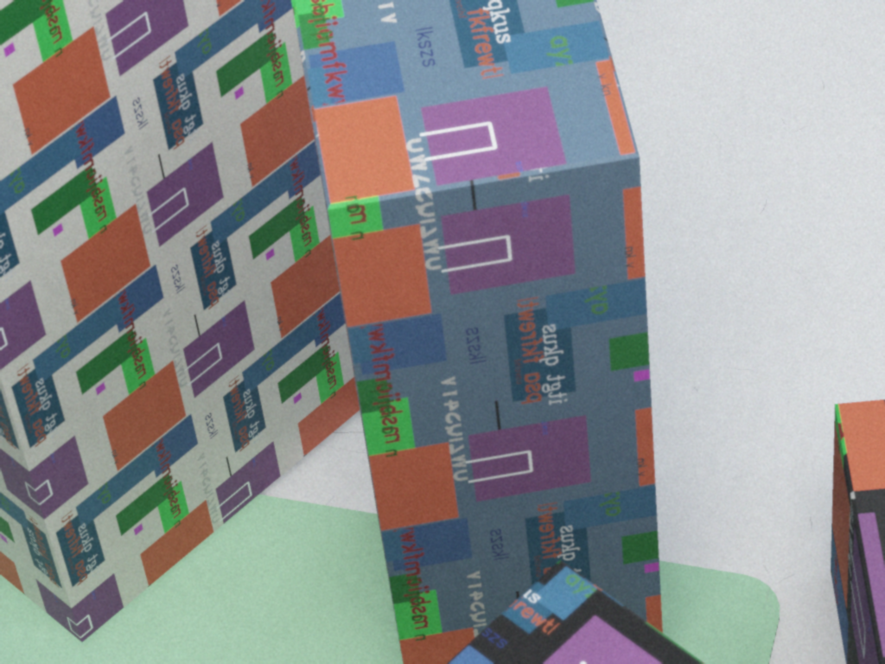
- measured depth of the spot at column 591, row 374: 680mm
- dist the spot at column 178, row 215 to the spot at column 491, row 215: 121mm
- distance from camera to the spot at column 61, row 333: 719mm
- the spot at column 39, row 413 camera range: 729mm
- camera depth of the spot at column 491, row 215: 635mm
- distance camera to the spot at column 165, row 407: 767mm
